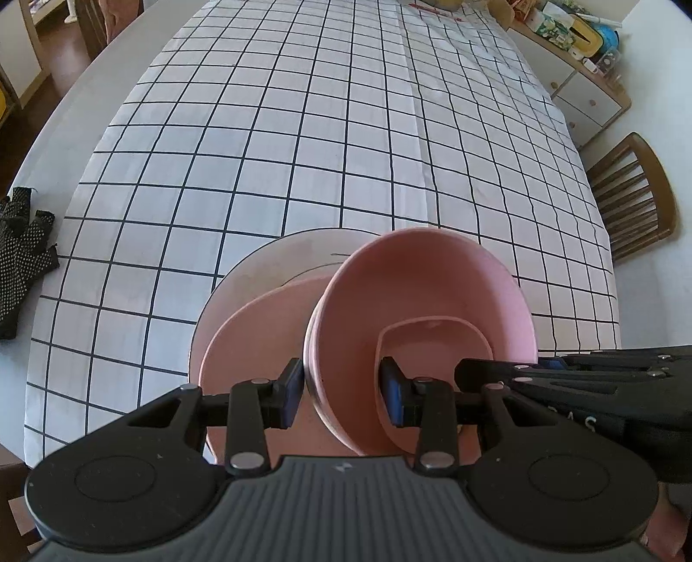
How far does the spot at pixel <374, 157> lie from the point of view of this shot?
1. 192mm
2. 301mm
2.
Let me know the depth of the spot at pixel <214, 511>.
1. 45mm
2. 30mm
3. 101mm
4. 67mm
1.
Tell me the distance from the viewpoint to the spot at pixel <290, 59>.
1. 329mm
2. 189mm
1.
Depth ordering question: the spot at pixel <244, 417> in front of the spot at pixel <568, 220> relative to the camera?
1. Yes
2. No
1.
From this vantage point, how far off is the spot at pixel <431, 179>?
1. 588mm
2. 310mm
2.
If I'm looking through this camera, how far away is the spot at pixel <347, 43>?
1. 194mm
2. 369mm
2.
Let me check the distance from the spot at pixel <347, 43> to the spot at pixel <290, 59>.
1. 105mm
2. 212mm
1.
